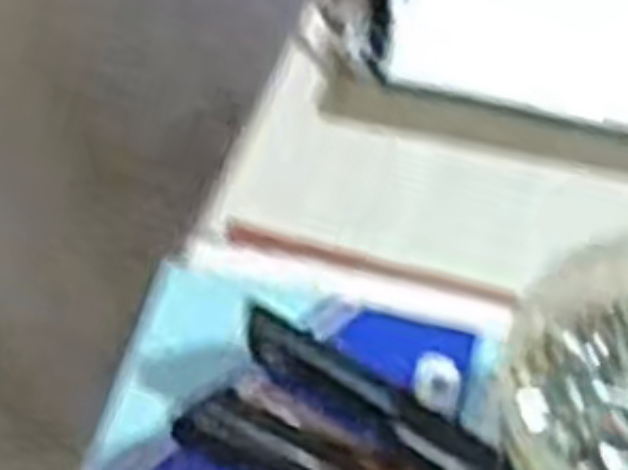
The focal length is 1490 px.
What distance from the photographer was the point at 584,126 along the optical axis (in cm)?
74.7

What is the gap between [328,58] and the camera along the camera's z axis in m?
0.765

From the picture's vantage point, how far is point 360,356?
64.7cm

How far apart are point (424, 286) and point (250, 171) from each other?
10.5cm

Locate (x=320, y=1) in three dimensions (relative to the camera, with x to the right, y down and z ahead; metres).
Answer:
(0.004, -0.122, 0.788)

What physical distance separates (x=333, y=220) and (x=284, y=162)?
39mm

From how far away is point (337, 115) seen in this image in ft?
2.453

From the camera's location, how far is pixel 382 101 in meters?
0.754

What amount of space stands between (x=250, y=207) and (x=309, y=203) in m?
0.029

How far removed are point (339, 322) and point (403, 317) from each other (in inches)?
1.17

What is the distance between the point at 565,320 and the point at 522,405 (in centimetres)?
4.7

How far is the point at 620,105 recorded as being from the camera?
2.464ft

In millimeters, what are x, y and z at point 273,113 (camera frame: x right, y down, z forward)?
(-20, -60, 745)

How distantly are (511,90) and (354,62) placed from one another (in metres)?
0.081

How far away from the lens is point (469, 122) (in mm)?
751

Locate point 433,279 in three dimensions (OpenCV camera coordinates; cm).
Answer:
(5.6, 2.1, 69.9)

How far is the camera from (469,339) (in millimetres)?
656

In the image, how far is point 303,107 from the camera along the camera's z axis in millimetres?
748
